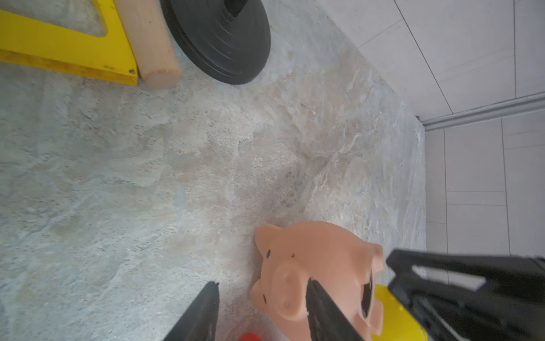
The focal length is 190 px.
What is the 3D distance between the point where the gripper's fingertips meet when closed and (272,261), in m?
0.09

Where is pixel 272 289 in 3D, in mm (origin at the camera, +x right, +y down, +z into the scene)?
(7, 89, 163)

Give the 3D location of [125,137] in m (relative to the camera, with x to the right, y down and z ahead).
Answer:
(-0.103, -0.029, 0.141)

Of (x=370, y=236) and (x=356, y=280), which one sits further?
(x=370, y=236)

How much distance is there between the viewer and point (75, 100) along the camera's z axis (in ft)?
0.41

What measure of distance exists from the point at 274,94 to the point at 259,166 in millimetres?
87

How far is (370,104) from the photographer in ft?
1.30

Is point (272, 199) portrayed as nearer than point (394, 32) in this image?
Yes

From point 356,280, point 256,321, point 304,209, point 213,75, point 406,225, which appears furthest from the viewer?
point 406,225

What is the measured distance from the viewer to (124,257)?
0.14 m

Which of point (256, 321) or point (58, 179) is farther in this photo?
point (256, 321)

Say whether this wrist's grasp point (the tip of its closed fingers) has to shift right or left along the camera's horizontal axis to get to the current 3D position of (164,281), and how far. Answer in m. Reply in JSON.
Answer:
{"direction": "left", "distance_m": 0.080}

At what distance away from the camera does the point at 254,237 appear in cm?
20.7

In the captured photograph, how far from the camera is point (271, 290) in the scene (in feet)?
0.55

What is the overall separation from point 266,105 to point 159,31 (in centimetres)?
11.9

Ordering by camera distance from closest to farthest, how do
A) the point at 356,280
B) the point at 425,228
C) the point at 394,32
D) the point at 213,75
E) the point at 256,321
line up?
the point at 356,280
the point at 213,75
the point at 256,321
the point at 394,32
the point at 425,228

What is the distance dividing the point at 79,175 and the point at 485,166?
895 millimetres

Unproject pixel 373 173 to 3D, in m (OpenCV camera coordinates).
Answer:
(0.229, -0.011, 0.395)

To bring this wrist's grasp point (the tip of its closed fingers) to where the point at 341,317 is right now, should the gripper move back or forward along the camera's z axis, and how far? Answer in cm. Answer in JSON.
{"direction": "back", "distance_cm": 2.9}

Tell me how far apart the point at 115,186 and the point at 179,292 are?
93 millimetres

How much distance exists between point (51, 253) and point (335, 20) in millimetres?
449

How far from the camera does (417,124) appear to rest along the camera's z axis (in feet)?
1.97

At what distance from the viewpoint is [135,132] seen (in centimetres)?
14.5

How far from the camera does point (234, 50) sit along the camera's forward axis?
0.604 ft

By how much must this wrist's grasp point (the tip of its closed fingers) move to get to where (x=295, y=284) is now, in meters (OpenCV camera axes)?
(0.025, 0.027, 0.054)

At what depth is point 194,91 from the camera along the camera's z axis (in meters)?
0.17

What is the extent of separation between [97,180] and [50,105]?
5.0cm
